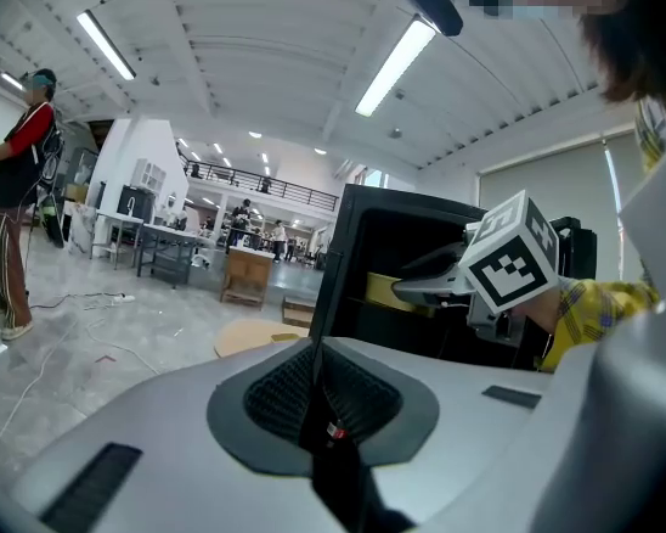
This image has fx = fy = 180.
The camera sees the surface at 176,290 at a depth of 1971 mm.
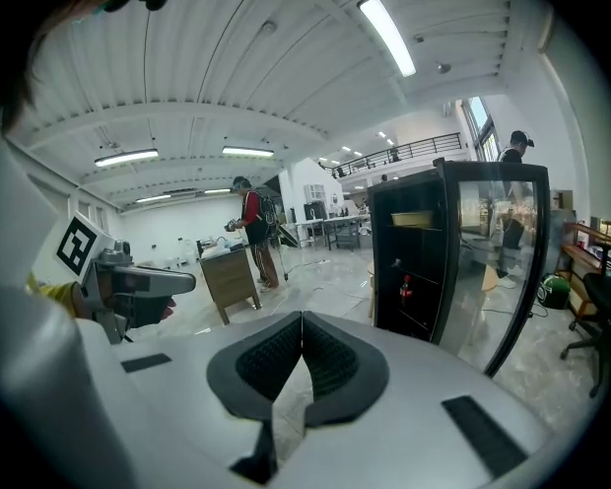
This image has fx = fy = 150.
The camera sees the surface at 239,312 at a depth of 1627 mm.
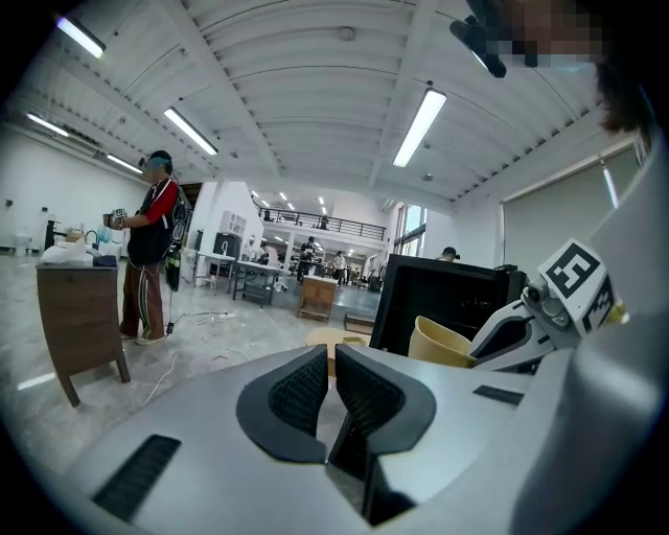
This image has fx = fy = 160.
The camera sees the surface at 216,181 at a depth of 2910 mm.
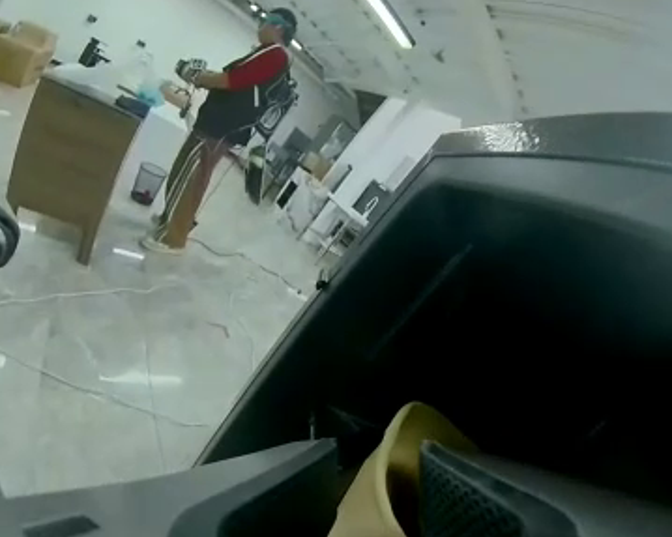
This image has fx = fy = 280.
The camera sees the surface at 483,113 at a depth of 2884 mm.
